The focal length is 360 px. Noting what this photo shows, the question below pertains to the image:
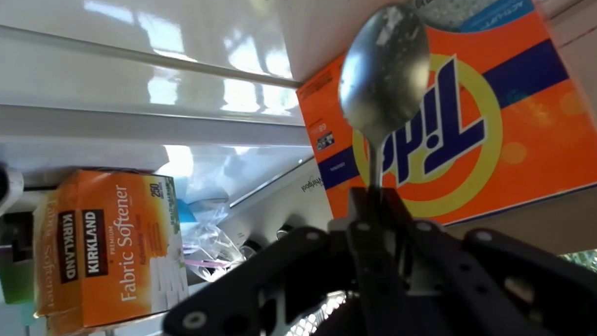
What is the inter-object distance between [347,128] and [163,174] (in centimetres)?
32.6

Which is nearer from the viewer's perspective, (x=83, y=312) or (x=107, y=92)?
(x=107, y=92)

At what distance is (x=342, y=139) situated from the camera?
1.164ft

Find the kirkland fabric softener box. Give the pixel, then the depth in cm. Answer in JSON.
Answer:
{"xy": [117, 253], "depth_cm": 43.2}

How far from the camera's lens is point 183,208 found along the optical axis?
70.8cm

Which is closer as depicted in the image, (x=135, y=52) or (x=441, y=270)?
(x=441, y=270)

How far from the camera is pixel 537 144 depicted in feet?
0.76

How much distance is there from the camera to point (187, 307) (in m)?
0.09

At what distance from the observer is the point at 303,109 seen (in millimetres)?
392

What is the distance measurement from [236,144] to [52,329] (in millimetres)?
304

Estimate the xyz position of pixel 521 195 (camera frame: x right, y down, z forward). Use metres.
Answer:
(0.150, 0.019, 0.239)

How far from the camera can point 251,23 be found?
279 millimetres

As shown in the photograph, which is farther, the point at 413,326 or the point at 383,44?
the point at 383,44

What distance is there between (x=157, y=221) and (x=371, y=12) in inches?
14.68

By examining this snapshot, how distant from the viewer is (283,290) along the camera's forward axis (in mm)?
103

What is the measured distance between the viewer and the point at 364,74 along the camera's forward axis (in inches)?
5.69

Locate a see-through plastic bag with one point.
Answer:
[213, 238]

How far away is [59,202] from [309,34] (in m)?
0.36

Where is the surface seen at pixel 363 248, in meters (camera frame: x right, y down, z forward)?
(0.020, 0.024, 0.107)
